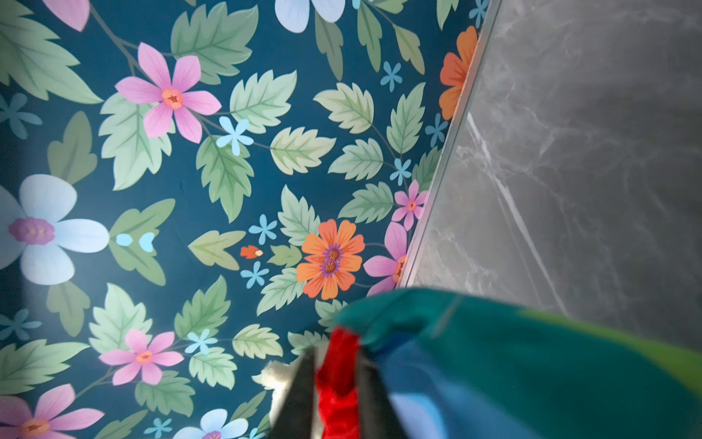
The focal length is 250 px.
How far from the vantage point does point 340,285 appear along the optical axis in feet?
1.113

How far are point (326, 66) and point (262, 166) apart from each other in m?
0.115

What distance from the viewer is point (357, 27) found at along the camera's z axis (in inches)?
9.77

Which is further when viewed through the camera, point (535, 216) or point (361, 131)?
point (361, 131)

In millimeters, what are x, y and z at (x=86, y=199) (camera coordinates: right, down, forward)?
(-217, -16, 209)

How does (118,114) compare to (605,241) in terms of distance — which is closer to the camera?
(605,241)

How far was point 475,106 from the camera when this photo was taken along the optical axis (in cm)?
24.7

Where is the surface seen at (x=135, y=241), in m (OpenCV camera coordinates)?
(-0.194, 0.019, 0.232)

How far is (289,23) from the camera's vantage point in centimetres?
22.6

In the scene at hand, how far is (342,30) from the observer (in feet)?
0.799

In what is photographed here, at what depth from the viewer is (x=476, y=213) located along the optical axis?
22.8cm

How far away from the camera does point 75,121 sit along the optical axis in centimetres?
19.2

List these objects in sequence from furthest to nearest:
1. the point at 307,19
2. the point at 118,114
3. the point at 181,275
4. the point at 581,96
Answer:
1. the point at 181,275
2. the point at 307,19
3. the point at 118,114
4. the point at 581,96

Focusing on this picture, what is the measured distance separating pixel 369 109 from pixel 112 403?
41.7 cm

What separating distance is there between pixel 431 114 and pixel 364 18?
0.420 ft

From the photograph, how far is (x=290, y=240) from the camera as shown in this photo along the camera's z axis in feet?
0.957

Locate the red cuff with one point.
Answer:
[339, 396]

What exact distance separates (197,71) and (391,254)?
0.295m
